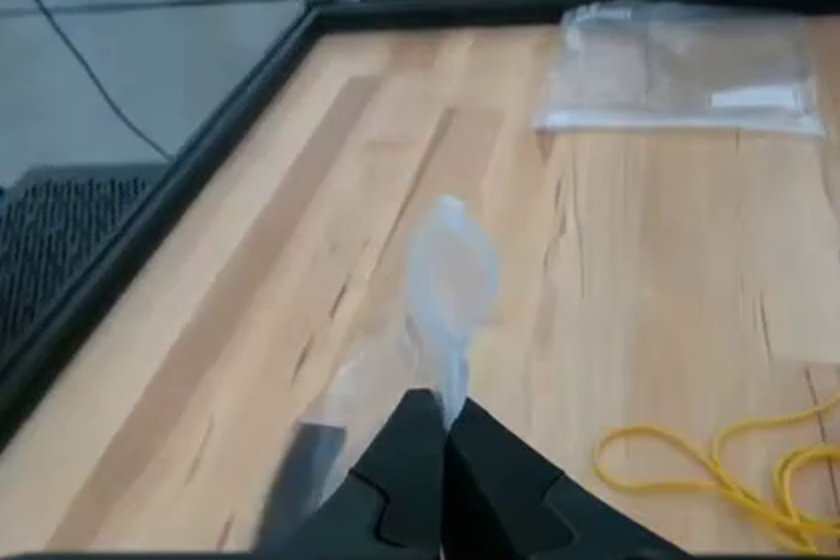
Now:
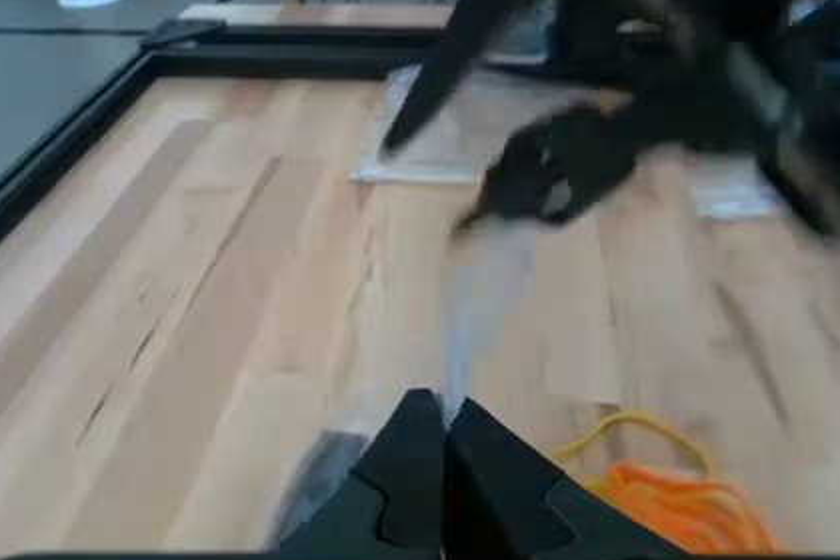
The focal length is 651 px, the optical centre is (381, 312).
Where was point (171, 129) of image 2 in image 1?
[340, 86]
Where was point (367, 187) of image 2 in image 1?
[549, 136]
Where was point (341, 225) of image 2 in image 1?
[525, 175]
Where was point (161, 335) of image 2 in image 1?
[354, 288]
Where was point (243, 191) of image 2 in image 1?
[420, 144]
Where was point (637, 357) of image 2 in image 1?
out of view
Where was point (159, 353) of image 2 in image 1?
[354, 305]
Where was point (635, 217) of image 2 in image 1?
out of view
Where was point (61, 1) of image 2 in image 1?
out of view
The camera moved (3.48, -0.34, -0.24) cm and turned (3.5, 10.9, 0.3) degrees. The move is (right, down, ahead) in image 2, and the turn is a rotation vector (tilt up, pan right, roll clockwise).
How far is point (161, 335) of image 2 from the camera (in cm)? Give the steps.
Match in image 1: (354, 288)
Lens distortion: small
Without the rotation = (354, 288) rotated by (-3.5, -10.9, -0.3) degrees = (227, 328)
Shift in x = 227 − 161 = 66 px
Pixels from centre = 227 − 381 = -154 px
Depth = (focal length × move right − pixels from centre × move ahead) ÷ shift = (651 × 3.48 − (-154) × (-0.24)) ÷ 66 = (2265.48 − 36.96) ÷ 66 = 2228.52 ÷ 66 = 33.8 cm
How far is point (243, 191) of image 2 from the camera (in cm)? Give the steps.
Match in image 1: (420, 144)
Lens distortion: small
Without the rotation = (420, 144) rotated by (-3.5, -10.9, -0.3) degrees = (295, 185)
Shift in x = 295 − 243 = 52 px
Pixels from centre = 295 − 381 = -86 px
Depth = (focal length × move right − pixels from centre × move ahead) ÷ shift = (651 × 3.48 − (-86) × (-0.24)) ÷ 52 = (2265.48 − 20.64) ÷ 52 = 2244.84 ÷ 52 = 43.2 cm
